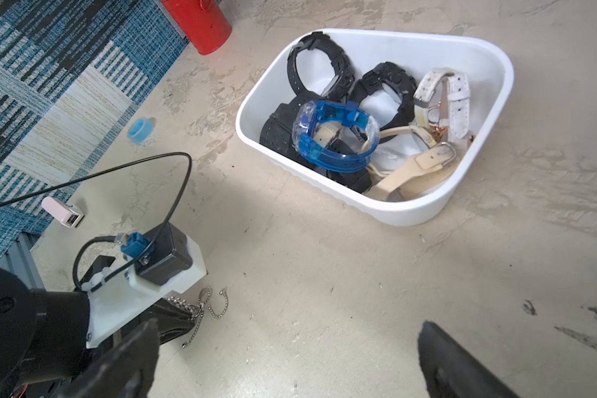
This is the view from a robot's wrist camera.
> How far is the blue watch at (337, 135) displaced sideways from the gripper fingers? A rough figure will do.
46 millimetres right
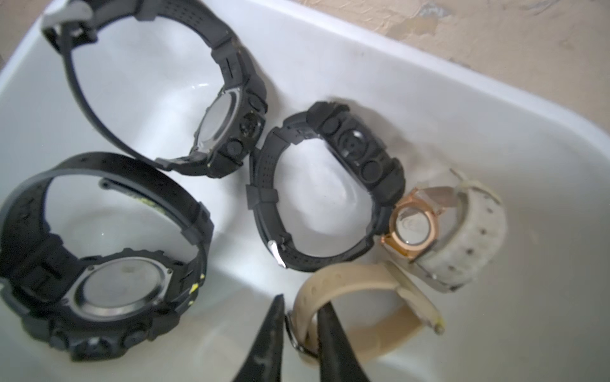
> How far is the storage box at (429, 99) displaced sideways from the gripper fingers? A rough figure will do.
51 millimetres right
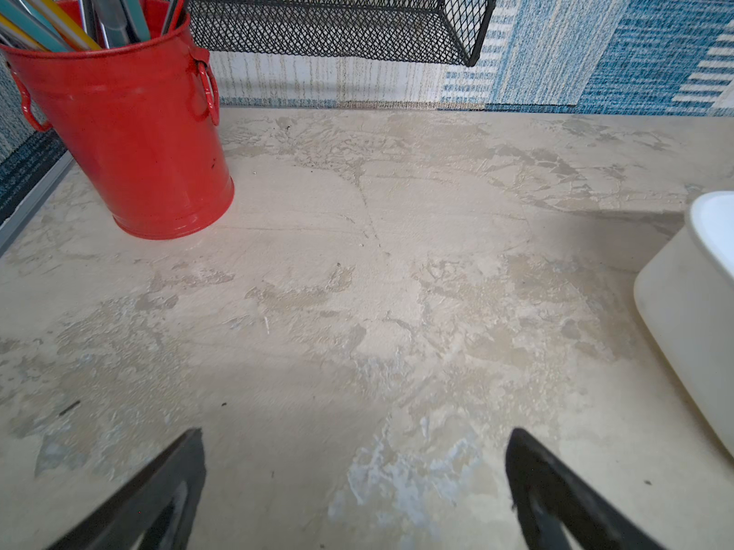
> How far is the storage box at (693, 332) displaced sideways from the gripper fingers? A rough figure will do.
179 millimetres right
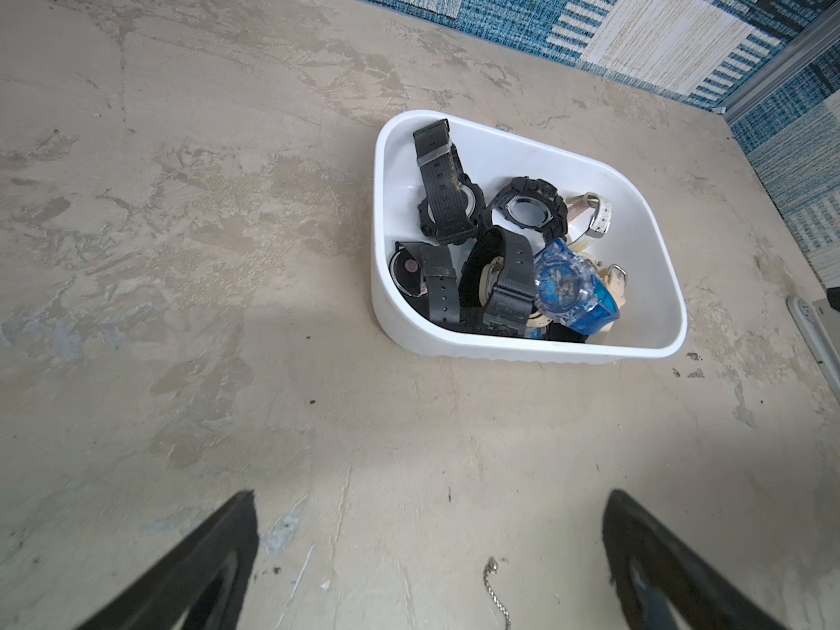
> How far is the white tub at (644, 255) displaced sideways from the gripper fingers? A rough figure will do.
188 millimetres right
